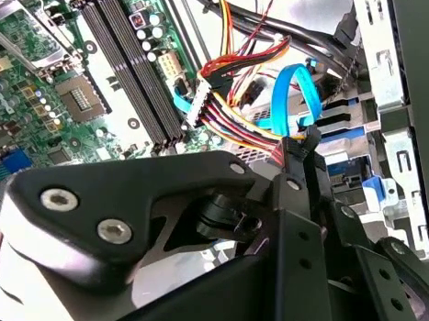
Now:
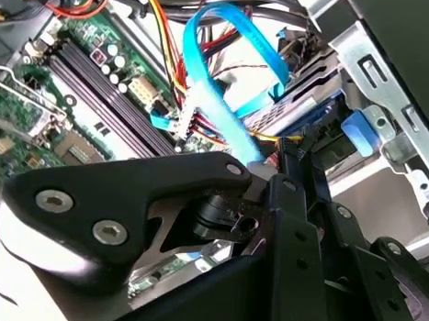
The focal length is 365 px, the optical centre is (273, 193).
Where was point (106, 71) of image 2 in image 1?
[140, 36]
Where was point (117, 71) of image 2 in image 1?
[149, 38]
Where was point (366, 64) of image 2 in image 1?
[401, 155]
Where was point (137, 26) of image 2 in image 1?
[183, 4]
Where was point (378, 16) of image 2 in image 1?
[424, 131]
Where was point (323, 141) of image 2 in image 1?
[342, 188]
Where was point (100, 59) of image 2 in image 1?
[138, 22]
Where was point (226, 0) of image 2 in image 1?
[284, 29]
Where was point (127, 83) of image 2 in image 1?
[157, 54]
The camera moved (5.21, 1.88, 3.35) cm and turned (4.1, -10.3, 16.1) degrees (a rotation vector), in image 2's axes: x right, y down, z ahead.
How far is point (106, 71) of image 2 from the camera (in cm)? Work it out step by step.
Match in image 1: (140, 36)
Lens distortion: small
Corrected for the turn = (140, 36) rotated by (-4.1, 10.3, -16.1) degrees = (181, 104)
Shift in x = 181 − 106 = 75 px
Pixels from centre = 181 − 273 = -92 px
Depth = (focal length × move right − pixels from centre × move ahead) / shift = (365 × 5.21 − (-92) × 3.35) / 75 = (1901.65 − (-308.2)) / 75 = 2209.85 / 75 = 29.5 cm
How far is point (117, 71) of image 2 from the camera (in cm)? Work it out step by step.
Match in image 1: (149, 38)
Lens distortion: small
Corrected for the turn = (149, 38) rotated by (-4.1, 10.3, -16.1) degrees = (189, 103)
Shift in x = 189 − 117 = 72 px
Pixels from centre = 189 − 273 = -84 px
Depth = (focal length × move right − pixels from centre × move ahead) / shift = (365 × 5.21 − (-84) × 3.35) / 72 = (1901.65 − (-281.4)) / 72 = 2183.05 / 72 = 30.3 cm
